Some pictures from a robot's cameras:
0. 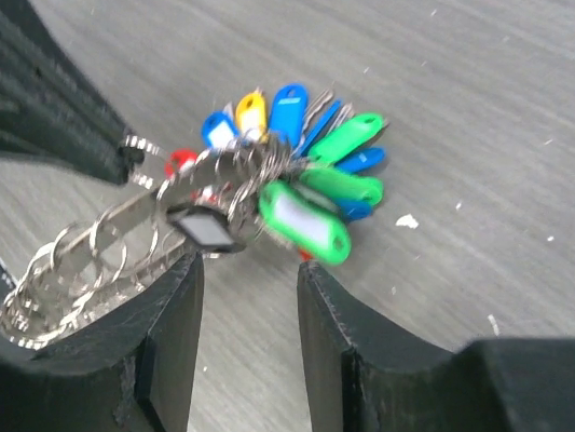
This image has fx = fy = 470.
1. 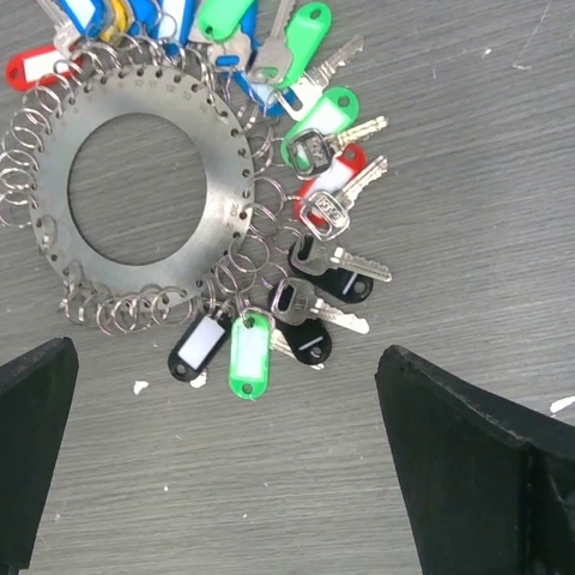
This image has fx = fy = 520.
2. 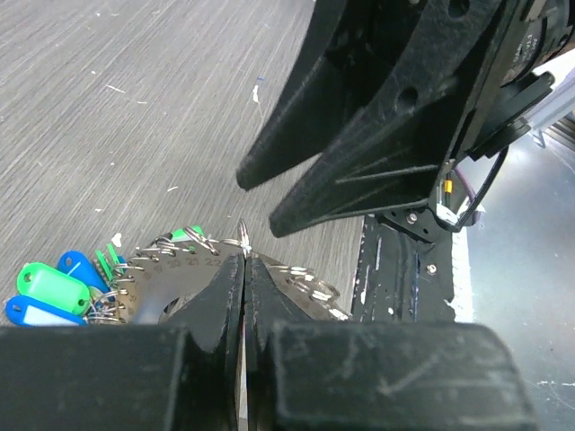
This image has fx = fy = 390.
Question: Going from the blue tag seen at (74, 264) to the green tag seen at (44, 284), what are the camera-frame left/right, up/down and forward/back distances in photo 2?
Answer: 1.2 cm left, then 1.1 cm down, then 1.3 cm back

